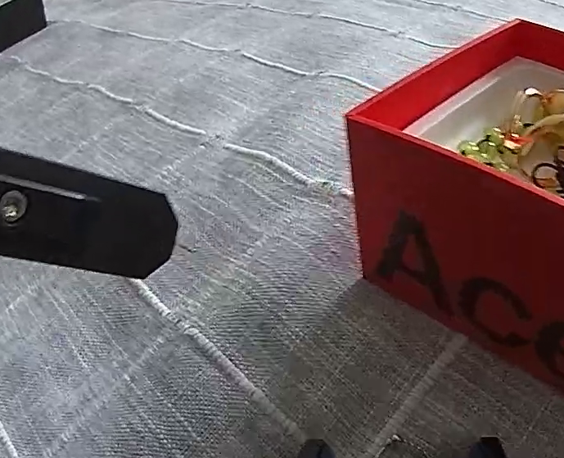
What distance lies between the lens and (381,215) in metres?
0.127

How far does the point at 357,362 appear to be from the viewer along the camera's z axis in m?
0.131

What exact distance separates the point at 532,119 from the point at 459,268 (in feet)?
0.156

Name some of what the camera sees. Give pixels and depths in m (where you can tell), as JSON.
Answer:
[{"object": "green beaded bracelet", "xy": [484, 151]}, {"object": "grey checked bedspread", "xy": [156, 365], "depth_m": 0.144}]

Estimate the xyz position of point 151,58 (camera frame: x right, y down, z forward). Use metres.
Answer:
(-0.092, -0.116, 0.323)

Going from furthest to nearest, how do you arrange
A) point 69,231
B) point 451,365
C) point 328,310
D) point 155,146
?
point 155,146 > point 328,310 > point 451,365 > point 69,231

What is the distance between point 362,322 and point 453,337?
0.086 feet

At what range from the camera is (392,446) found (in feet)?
0.364

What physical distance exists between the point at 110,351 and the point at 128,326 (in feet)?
0.033

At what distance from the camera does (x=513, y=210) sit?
0.093m

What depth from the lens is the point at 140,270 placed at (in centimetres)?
10.1

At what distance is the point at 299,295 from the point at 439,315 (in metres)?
0.042

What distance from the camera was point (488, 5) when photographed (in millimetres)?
322

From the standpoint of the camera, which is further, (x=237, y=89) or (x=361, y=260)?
(x=237, y=89)

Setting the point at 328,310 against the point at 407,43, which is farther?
the point at 407,43

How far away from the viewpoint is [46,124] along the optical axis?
287 millimetres

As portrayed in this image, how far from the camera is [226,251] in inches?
6.76

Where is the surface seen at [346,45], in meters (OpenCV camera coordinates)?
(0.033, -0.109, 0.284)
